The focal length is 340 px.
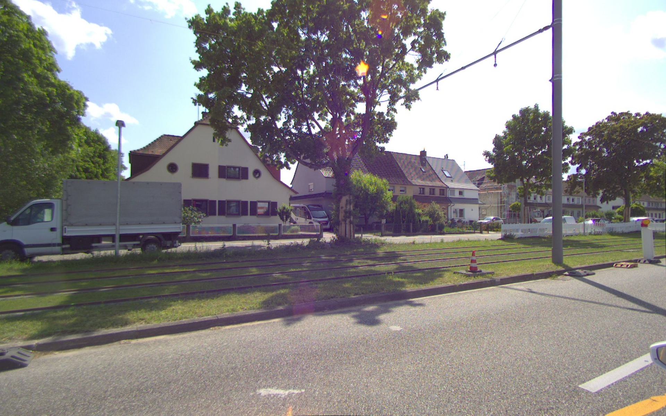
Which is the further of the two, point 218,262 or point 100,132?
point 100,132

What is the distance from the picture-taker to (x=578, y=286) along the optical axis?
7.41 meters

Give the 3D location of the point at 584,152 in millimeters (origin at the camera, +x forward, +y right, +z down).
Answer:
(35887, 26176, -5888)

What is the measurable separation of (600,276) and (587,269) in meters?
0.78

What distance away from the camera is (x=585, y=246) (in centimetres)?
1692

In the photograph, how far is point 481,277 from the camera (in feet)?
26.1

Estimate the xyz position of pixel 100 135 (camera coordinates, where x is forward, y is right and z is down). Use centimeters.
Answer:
(3894, -2681, -822)

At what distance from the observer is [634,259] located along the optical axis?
1214 cm

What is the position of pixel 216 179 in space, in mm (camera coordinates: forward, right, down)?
(27688, -9649, -2436)

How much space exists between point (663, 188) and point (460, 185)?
24.0 metres

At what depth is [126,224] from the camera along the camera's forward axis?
1260 centimetres

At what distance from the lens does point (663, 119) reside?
111ft

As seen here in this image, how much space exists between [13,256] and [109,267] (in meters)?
3.98

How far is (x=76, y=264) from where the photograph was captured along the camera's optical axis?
10216mm

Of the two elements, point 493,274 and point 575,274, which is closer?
point 493,274

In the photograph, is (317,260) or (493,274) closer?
(493,274)

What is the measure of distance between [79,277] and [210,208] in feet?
64.3

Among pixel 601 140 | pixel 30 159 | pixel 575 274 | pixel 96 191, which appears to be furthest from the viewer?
pixel 601 140

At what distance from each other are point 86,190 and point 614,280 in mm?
16086

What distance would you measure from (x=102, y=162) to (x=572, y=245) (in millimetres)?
44542

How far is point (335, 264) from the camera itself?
33.7ft

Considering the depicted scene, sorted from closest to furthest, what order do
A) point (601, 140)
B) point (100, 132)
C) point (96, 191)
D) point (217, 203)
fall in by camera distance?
1. point (96, 191)
2. point (217, 203)
3. point (601, 140)
4. point (100, 132)

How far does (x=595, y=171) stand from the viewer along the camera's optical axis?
1325 inches
